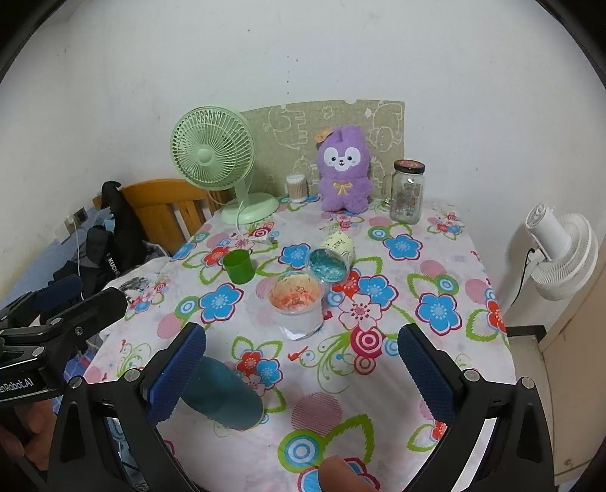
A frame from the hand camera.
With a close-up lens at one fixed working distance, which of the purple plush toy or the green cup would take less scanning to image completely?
The green cup.

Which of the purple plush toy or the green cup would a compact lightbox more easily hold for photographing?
The green cup.

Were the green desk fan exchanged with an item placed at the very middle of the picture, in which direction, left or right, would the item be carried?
Left.

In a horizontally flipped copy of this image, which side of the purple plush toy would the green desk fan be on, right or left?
Right.

